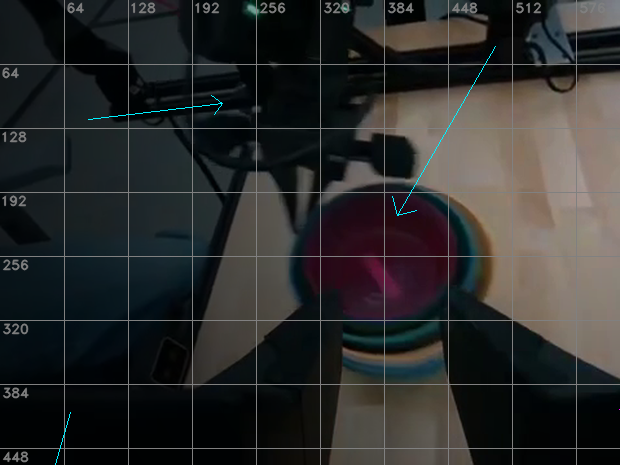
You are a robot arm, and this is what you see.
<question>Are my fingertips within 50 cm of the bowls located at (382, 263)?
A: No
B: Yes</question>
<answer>B</answer>
